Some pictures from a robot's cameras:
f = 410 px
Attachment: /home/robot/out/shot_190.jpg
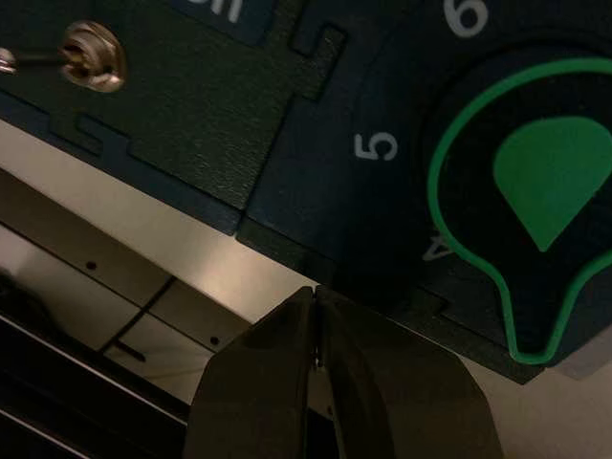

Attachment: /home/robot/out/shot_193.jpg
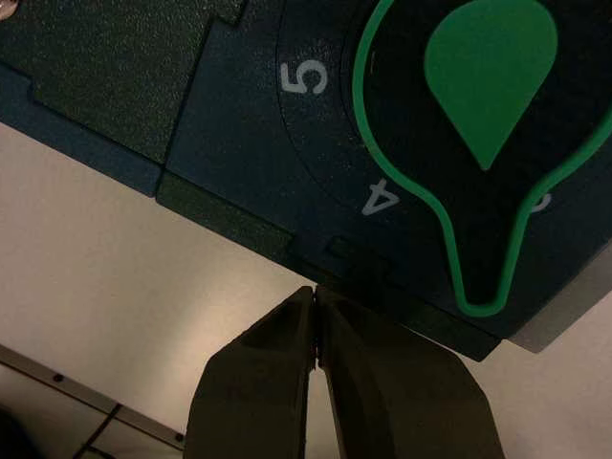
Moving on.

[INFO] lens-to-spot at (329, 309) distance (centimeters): 11.5
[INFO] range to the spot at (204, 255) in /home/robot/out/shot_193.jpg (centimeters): 21.9
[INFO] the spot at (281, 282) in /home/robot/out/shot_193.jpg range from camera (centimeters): 21.8
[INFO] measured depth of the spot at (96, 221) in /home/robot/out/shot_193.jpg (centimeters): 22.1
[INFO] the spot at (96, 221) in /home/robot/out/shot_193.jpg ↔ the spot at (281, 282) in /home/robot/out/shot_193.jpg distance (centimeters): 10.8
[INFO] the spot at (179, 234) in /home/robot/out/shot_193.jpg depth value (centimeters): 21.6
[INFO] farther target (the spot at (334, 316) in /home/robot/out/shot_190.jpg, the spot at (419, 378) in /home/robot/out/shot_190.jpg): spot at (334, 316) in /home/robot/out/shot_190.jpg
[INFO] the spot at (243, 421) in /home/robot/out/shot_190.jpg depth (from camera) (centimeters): 6.9
